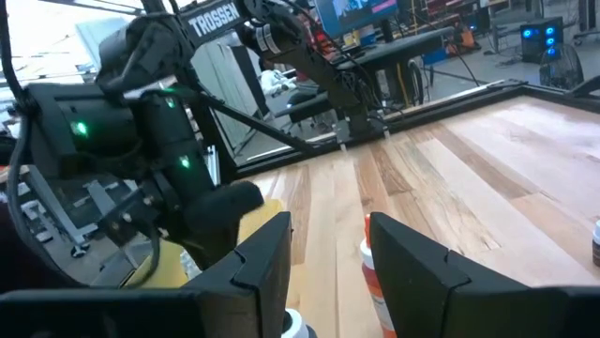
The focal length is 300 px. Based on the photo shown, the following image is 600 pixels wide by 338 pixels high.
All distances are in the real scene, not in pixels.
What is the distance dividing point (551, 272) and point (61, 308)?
0.35 meters

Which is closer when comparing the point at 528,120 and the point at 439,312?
the point at 439,312

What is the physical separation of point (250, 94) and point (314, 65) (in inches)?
146.21

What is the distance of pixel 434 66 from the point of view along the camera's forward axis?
3.88 m

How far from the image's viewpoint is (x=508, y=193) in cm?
38.3

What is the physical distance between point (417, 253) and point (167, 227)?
0.25 meters

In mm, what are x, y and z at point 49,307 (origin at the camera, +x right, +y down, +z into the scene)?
(-29, 16, 35)

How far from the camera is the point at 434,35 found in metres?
1.18

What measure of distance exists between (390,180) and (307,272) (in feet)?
0.76

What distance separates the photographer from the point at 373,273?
0.755 feet

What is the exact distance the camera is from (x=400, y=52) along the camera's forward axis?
1.17m

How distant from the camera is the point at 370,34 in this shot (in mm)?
1278

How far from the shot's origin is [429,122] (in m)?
0.71

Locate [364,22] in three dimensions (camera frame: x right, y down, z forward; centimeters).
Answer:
(24.5, -57.0, 116.3)

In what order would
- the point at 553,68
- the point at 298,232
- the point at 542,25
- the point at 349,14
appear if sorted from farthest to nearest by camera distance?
the point at 542,25
the point at 553,68
the point at 349,14
the point at 298,232

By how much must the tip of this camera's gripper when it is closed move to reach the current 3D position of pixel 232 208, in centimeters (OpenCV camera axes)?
(-6.8, 1.3, 14.4)

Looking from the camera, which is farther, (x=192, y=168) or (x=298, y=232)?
(x=298, y=232)

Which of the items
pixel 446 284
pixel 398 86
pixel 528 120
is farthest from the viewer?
pixel 398 86

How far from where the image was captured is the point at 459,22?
3.85 meters

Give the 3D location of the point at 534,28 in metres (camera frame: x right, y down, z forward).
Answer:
(2.570, -1.555, 3.298)

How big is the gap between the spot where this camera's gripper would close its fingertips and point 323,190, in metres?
0.46

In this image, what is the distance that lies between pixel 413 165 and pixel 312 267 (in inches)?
10.95

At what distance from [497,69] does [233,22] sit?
3.73m

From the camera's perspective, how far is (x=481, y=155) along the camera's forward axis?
19.47 inches

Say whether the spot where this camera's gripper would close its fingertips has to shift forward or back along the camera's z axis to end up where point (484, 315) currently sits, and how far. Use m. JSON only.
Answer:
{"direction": "back", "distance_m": 0.061}

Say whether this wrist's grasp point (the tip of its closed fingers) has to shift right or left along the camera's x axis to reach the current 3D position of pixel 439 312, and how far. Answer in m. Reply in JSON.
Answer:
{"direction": "right", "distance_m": 0.018}

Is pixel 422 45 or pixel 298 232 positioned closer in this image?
pixel 298 232
